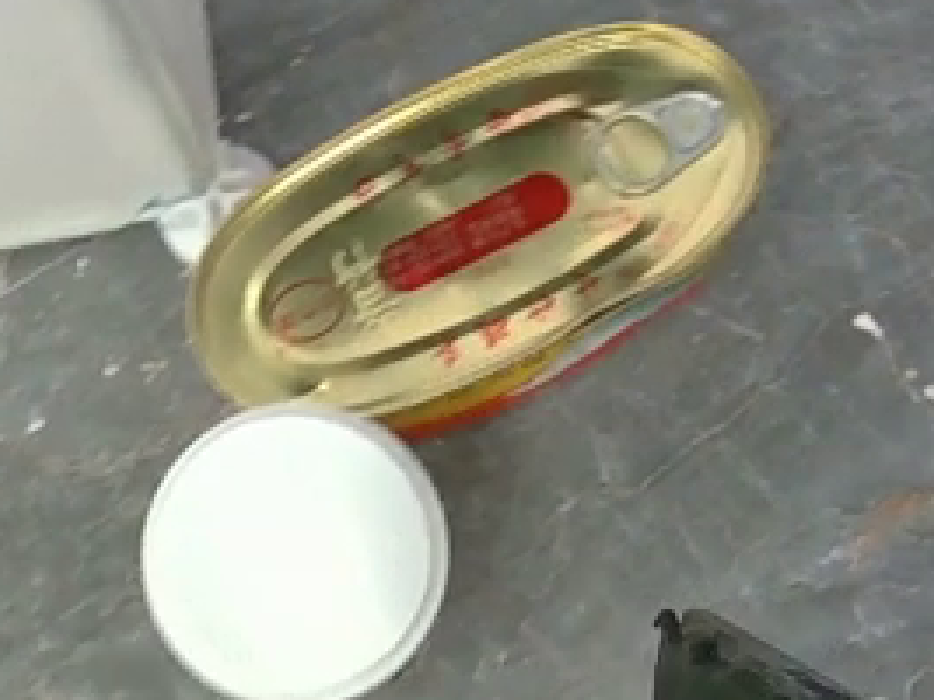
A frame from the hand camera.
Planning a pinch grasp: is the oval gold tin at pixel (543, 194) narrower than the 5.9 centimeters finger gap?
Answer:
nope
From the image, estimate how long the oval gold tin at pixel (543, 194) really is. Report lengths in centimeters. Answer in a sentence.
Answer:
In the real world, the longest dimension of the oval gold tin at pixel (543, 194) is about 14.6 centimeters.
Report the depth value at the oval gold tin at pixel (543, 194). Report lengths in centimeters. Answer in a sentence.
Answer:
The depth of the oval gold tin at pixel (543, 194) is 33.3 centimeters.
